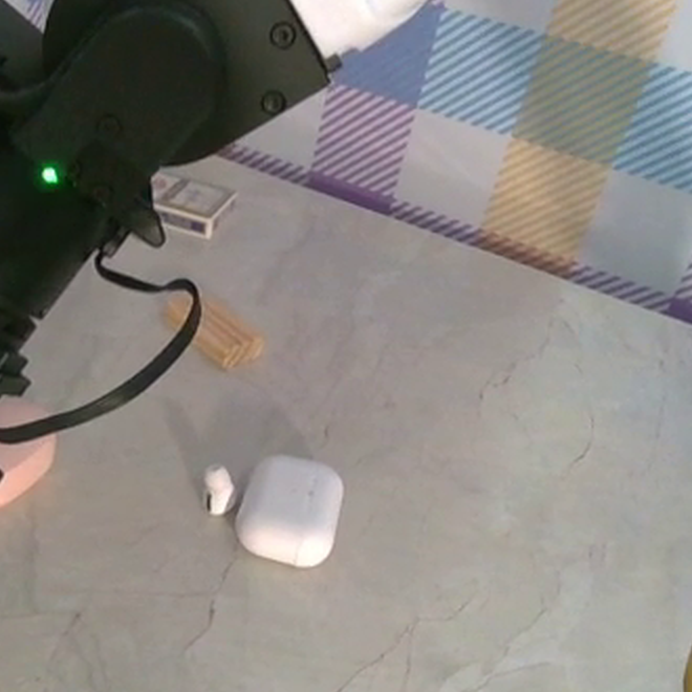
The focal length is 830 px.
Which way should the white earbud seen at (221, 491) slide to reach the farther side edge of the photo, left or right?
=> right
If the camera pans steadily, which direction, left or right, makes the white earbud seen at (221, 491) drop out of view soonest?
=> right
